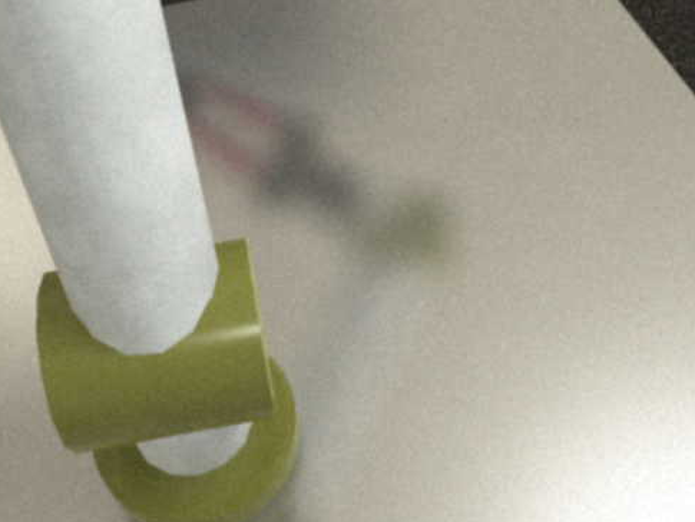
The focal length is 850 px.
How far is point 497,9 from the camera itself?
86.4 centimetres

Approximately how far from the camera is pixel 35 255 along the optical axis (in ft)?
2.282

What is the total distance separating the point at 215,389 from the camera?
1.458 feet

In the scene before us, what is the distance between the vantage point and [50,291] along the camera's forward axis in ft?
1.468

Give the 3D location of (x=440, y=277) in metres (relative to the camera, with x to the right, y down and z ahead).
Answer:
(0.073, 0.013, 0.674)

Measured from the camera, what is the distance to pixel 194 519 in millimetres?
532

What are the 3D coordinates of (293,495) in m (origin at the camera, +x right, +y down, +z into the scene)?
(-0.037, 0.158, 0.573)

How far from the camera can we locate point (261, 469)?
1.797ft

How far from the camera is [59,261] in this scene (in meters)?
0.408

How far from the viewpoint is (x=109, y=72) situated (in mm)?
334

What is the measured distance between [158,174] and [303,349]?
0.945 ft

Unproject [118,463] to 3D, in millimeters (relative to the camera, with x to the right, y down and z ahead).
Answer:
(-150, 133, 551)

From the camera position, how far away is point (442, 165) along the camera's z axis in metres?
0.742

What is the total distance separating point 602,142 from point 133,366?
488mm
